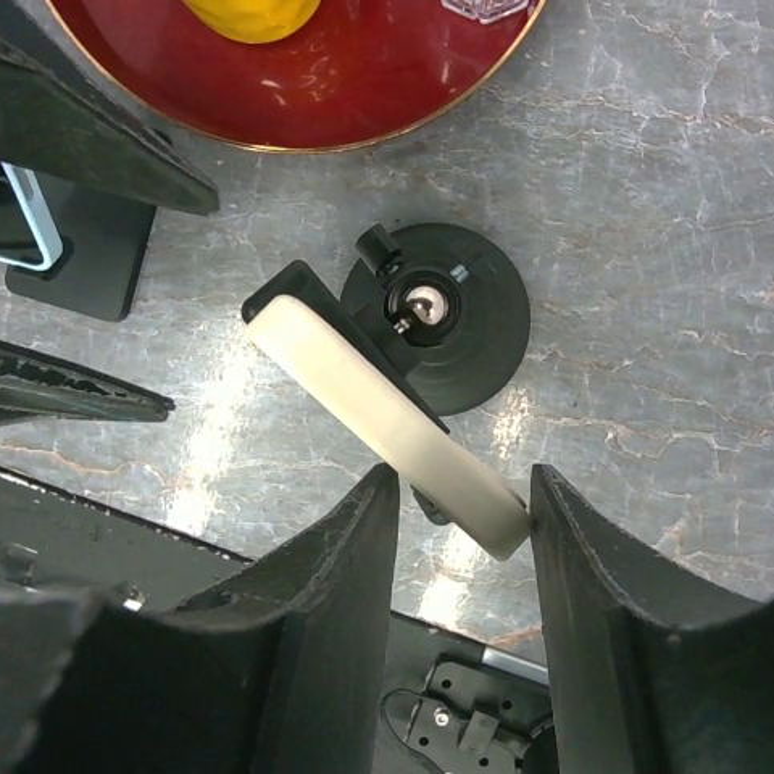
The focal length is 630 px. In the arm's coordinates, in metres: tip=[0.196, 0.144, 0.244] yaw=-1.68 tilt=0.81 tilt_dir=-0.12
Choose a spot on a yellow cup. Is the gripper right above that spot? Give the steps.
Yellow cup: pixel (262, 23)
Spot straight below the gripper: (464, 476)
Gap right in the picture ≈ -0.106 m
Gap up in the picture ≈ 0.205 m
Picture right, in the arm's axes = (cos(yaw), sin(yaw)) = (cos(-1.68), sin(-1.68)) = (-0.109, -0.994)
Picture up, in the arm's axes = (-sin(yaw), cos(yaw)) = (0.994, -0.109)
Move = gap right × picture right + gap up × picture up = -0.106 × (-0.109, -0.994) + 0.205 × (0.994, -0.109) = (0.215, 0.083) m
New position = tip + move = (0.196, 0.144) + (0.215, 0.083) = (0.411, 0.227) m
Length of the move = √(0.215² + 0.083²) = 0.230 m
Lined up (within 0.02 m)? 0.230 ≥ 0.02, so no
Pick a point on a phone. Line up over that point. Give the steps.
Phone: pixel (8, 226)
Spot straight below the gripper: (464, 476)
Gap right in the picture ≈ -0.198 m
Gap up in the picture ≈ 0.086 m
Picture right, in the arm's axes = (cos(yaw), sin(yaw)) = (cos(-1.68), sin(-1.68)) = (-0.109, -0.994)
Picture up, in the arm's axes = (-sin(yaw), cos(yaw)) = (0.994, -0.109)
Move = gap right × picture right + gap up × picture up = -0.198 × (-0.109, -0.994) + 0.086 × (0.994, -0.109) = (0.107, 0.187) m
New position = tip + move = (0.196, 0.144) + (0.107, 0.187) = (0.303, 0.331) m
Length of the move = √(0.107² + 0.187²) = 0.215 m
Lined up already (within 0.02 m)? 0.215 ≥ 0.02, so no
